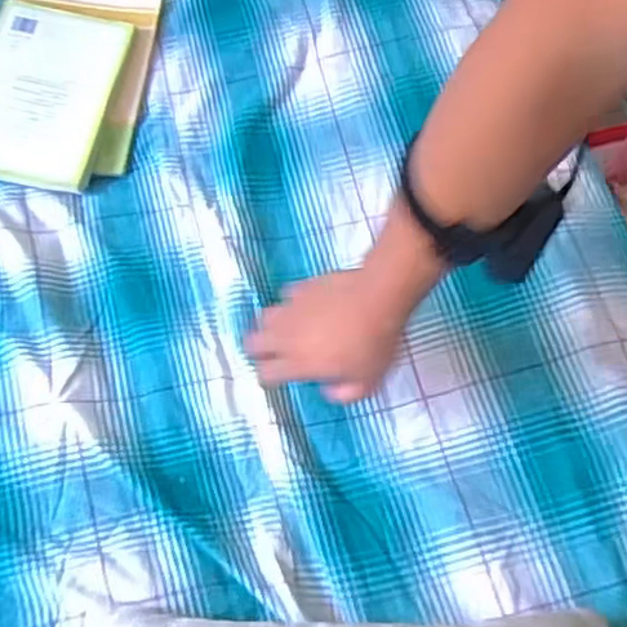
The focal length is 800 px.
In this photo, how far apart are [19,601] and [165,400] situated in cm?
18.7

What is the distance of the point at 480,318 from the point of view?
69.5cm

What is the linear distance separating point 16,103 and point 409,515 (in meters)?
0.537

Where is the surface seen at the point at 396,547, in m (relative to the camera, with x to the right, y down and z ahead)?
(0.065, 0.182, 0.634)

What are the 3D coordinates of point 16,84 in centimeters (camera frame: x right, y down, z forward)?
(-29.4, -22.7, 78.6)

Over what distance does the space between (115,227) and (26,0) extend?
26.8 centimetres

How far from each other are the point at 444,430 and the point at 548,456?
0.084 m

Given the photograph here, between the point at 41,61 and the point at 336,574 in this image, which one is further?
the point at 41,61

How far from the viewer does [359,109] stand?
0.788 metres

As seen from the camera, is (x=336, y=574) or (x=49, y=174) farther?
(x=49, y=174)

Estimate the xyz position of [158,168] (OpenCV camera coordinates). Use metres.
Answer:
(-0.151, -0.141, 0.776)

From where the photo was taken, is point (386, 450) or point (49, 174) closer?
point (386, 450)

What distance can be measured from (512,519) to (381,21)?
0.498 meters

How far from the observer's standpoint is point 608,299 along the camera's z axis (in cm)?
69.2

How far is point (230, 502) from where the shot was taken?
657 millimetres

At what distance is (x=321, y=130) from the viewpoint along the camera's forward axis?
78.6cm

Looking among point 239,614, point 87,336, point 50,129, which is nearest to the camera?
point 239,614

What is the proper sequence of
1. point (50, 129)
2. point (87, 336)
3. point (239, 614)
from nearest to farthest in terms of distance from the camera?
point (239, 614)
point (87, 336)
point (50, 129)

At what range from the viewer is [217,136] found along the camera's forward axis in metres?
0.785

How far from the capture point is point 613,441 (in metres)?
0.639

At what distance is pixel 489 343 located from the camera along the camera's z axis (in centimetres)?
68.7

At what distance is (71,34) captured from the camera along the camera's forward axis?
0.800 metres

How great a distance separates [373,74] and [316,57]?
0.061 meters
